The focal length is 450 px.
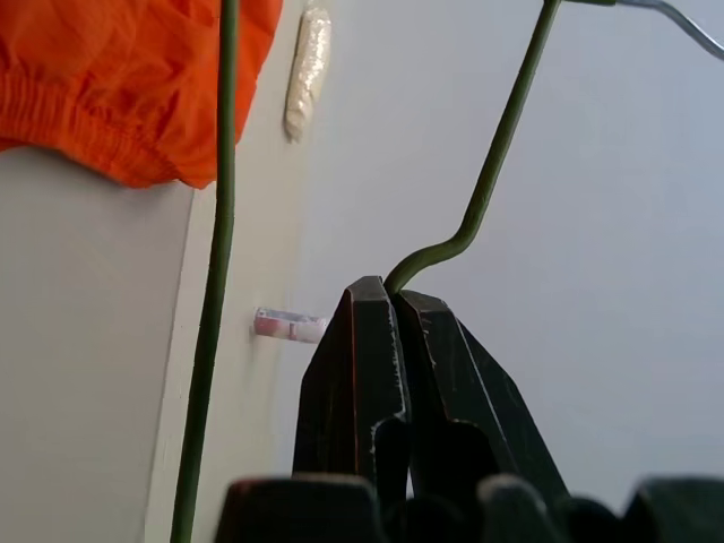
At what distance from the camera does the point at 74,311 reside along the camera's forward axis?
0.25 m

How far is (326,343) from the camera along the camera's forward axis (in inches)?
2.94

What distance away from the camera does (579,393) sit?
2.301 ft

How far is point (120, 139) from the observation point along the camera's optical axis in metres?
0.24

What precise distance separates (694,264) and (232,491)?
843mm

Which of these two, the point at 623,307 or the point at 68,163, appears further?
the point at 623,307

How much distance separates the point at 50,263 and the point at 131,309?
79mm

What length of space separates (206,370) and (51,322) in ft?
0.63

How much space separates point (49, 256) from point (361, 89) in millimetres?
602

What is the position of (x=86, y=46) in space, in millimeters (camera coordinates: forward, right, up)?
(194, -121, 99)

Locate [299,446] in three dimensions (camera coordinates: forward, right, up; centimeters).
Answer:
(6.4, -0.9, -2.5)

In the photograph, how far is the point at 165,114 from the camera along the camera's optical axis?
0.26 m

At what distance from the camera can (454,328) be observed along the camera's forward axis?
0.238 feet

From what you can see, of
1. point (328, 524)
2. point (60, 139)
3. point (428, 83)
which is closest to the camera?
point (328, 524)

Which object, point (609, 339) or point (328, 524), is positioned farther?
point (609, 339)

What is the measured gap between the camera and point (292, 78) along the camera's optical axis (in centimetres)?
57.5

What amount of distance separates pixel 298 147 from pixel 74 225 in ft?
1.51

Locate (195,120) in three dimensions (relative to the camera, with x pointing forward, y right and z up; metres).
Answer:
(0.278, -0.103, 0.095)

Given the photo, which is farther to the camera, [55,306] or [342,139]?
[342,139]

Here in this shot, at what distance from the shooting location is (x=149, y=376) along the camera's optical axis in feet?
1.08

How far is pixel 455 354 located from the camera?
68 mm

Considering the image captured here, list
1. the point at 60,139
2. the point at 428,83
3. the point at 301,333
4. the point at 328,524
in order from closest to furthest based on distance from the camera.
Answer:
the point at 328,524 → the point at 60,139 → the point at 301,333 → the point at 428,83

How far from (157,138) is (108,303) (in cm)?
11.0
